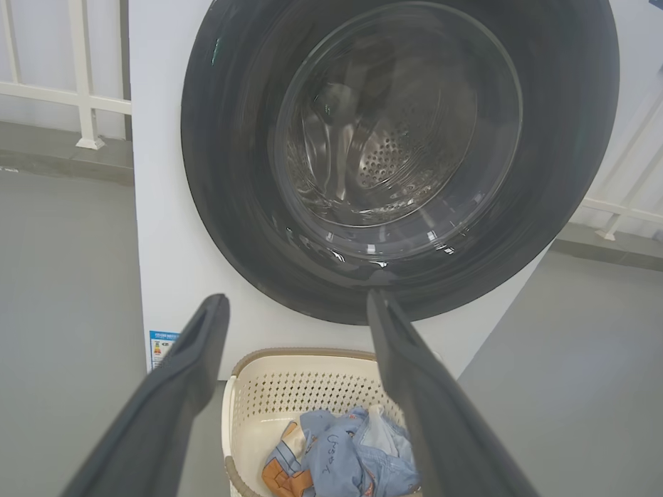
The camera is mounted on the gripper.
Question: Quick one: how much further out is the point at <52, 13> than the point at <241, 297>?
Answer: approx. 341 mm

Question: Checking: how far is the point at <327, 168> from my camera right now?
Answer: approx. 454 mm

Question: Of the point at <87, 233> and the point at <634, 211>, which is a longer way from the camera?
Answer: the point at <634, 211>

